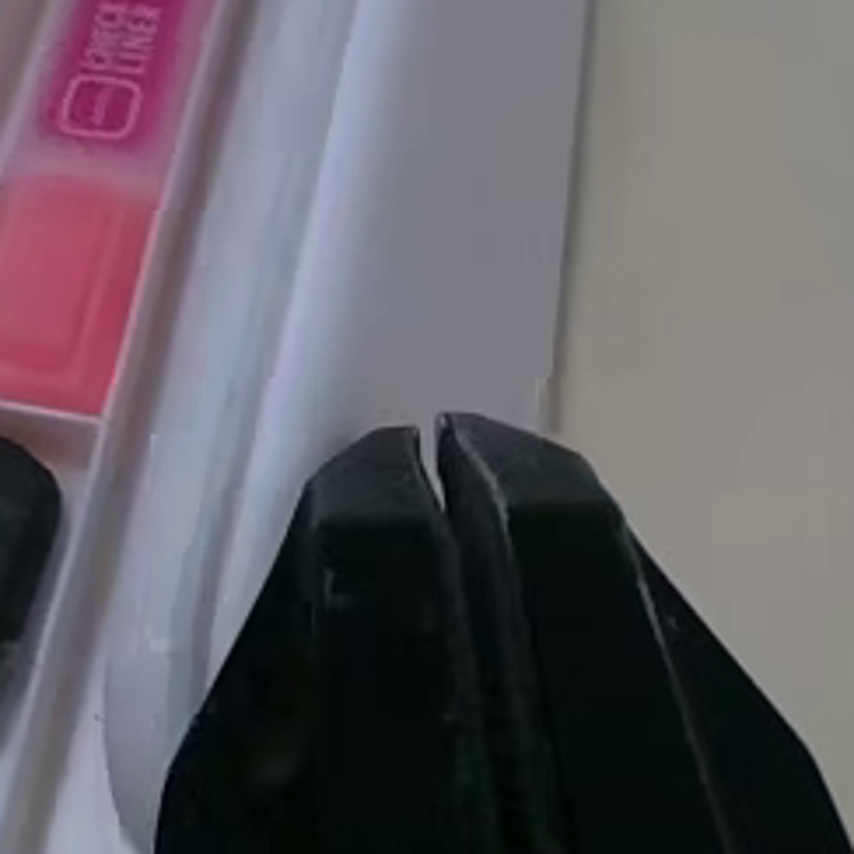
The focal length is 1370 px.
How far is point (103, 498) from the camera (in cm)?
19.5
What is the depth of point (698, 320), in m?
0.209
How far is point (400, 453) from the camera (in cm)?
8.4
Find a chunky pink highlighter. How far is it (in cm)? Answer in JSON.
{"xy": [50, 295], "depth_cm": 20.0}
